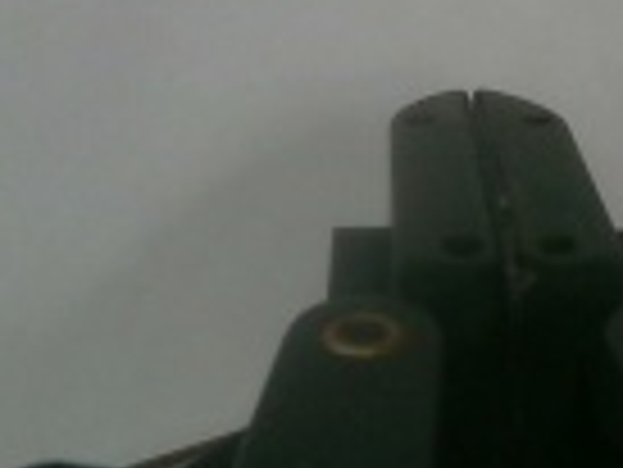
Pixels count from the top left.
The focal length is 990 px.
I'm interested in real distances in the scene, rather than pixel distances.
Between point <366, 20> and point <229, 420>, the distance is 50 millimetres.
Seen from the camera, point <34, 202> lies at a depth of 112 millimetres.
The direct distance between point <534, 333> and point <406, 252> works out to 11 millimetres.
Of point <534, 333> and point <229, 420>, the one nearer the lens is point <534, 333>.
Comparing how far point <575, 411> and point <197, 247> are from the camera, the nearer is point <575, 411>.
